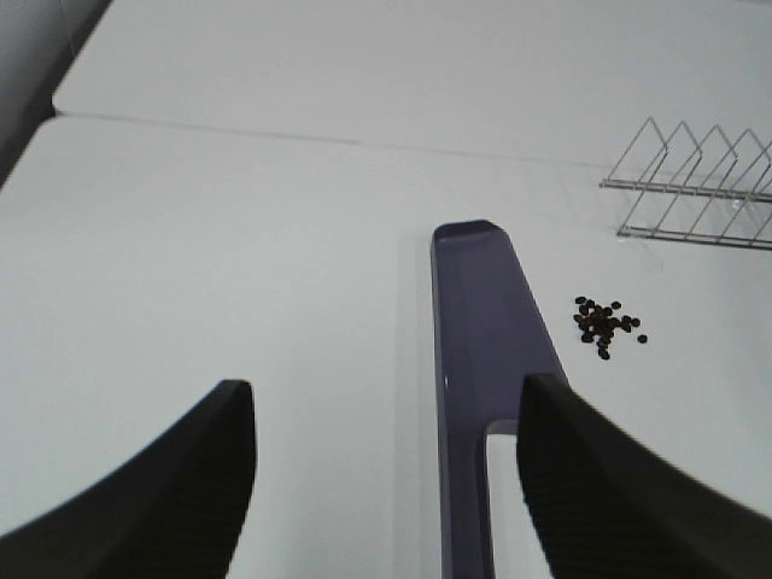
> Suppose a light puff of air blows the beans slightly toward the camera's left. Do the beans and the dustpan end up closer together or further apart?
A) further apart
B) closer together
B
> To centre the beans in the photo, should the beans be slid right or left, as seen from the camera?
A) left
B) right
A
